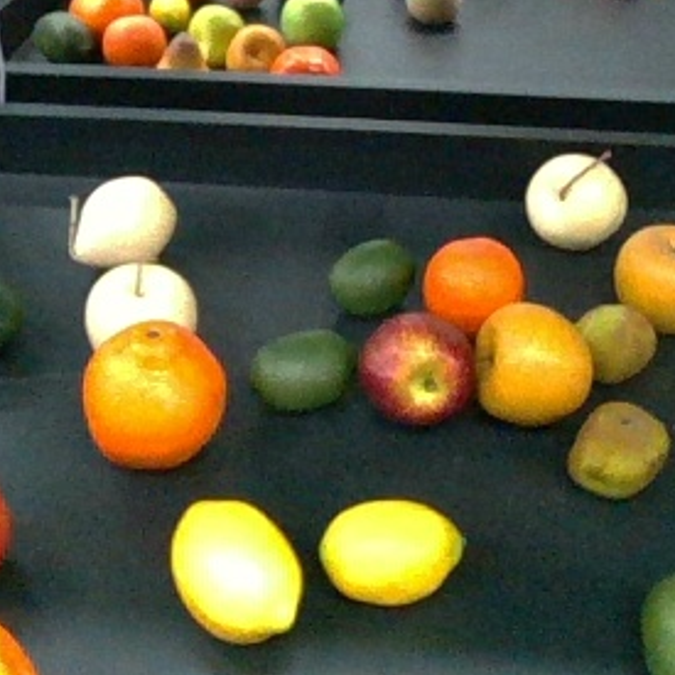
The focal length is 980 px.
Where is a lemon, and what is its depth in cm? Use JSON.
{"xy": [386, 551], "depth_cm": 55.8}
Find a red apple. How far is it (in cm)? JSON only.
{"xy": [418, 359], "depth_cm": 67.1}
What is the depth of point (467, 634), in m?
0.558
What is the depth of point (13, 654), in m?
0.481
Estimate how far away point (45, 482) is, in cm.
65.6
